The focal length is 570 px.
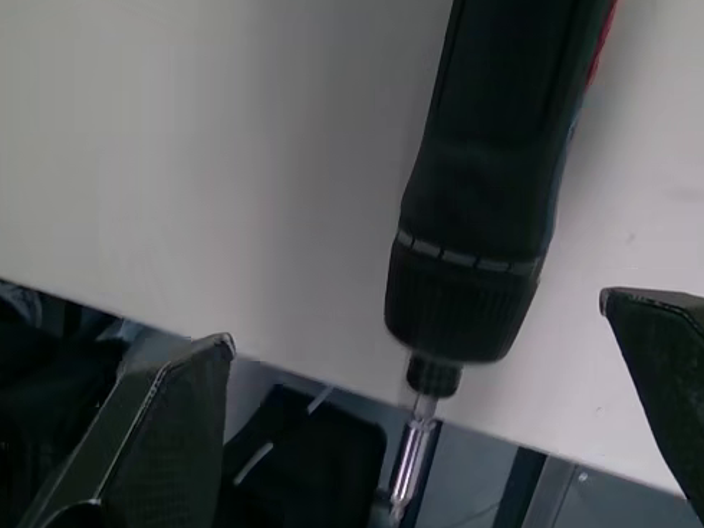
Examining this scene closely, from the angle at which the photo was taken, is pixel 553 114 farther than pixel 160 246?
No

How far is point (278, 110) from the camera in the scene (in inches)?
6.93

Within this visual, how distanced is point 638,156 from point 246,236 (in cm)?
12.3

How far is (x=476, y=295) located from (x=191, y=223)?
110mm

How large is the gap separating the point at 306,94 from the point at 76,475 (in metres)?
0.133

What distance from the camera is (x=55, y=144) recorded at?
20.4cm

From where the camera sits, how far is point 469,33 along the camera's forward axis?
115 mm

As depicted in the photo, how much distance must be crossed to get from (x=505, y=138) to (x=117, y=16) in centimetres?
13.5

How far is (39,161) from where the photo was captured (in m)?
0.207

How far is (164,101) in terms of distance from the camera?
0.616 ft

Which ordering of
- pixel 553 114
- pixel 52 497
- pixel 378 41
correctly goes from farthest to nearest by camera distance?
1. pixel 378 41
2. pixel 553 114
3. pixel 52 497

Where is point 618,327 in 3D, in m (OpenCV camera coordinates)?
(0.048, 0.011, 0.099)

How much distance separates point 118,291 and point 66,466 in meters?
0.156

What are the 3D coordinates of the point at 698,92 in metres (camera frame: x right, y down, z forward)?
(0.092, -0.045, 0.147)

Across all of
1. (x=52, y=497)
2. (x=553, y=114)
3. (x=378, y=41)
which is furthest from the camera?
(x=378, y=41)

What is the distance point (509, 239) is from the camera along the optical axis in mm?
123

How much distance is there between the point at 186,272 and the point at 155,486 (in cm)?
14.0

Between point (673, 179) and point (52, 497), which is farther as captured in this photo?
point (673, 179)

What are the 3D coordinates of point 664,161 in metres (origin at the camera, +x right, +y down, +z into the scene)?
(0.086, -0.028, 0.152)

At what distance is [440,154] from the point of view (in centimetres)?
12.4

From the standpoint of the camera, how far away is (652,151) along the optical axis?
0.500 feet

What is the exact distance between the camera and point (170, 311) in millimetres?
208
